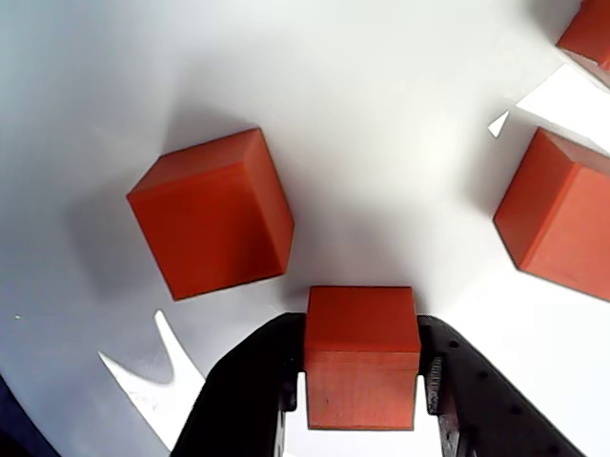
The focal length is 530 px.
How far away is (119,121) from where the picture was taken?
0.098 m

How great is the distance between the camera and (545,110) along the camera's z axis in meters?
0.099

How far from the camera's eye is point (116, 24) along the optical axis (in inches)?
3.54

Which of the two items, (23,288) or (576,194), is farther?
(23,288)

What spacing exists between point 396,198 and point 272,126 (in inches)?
1.14

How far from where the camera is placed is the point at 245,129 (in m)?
0.100

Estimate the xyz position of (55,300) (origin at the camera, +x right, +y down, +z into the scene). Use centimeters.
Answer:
(-7.3, 1.9, 11.3)

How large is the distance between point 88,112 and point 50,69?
1.5 cm

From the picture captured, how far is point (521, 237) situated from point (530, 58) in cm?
3.7

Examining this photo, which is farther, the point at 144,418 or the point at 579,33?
the point at 144,418

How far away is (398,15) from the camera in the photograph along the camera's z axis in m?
0.092

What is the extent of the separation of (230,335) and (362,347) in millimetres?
38

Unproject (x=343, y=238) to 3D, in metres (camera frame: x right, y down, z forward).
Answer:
(0.000, 0.003, 0.109)

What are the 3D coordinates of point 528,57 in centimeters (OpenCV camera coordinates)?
(3.7, -3.4, 9.5)

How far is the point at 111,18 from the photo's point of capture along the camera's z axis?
0.293 feet

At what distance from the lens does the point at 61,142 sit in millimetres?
99

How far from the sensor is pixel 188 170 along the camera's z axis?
8.3cm

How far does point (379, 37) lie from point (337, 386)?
67mm

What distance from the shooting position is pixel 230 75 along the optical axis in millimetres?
95

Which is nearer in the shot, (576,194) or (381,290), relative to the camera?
(576,194)

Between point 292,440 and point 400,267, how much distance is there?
59mm
